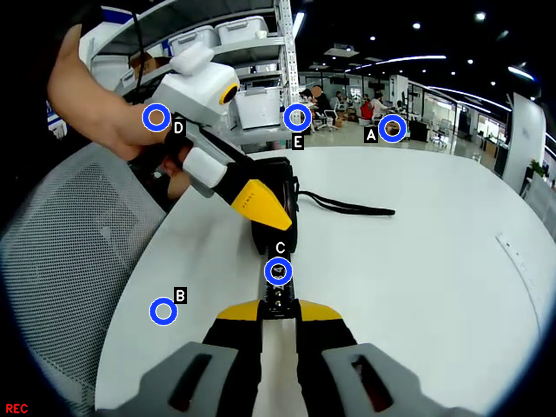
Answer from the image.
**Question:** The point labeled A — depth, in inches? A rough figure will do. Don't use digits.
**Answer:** one hundred thirty-four inches

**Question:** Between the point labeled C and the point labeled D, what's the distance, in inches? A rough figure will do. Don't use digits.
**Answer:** seven inches

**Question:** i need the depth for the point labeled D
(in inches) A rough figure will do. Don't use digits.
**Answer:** five inches

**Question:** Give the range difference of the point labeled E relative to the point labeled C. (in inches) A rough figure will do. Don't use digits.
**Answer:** twenty-eight inches

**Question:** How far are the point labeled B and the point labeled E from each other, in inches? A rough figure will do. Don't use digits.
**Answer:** thirty-eight inches

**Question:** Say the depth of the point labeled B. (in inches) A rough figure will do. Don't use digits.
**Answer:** five inches

